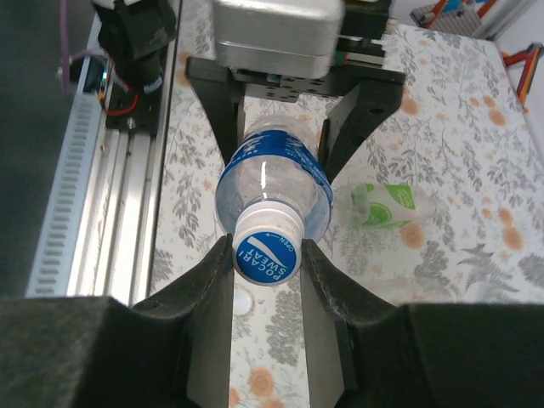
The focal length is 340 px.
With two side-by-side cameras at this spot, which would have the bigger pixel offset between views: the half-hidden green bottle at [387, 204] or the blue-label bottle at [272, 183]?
the blue-label bottle
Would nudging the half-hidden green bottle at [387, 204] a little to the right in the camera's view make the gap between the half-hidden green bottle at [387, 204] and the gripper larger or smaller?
larger
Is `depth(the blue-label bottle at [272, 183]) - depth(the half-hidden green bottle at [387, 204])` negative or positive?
negative
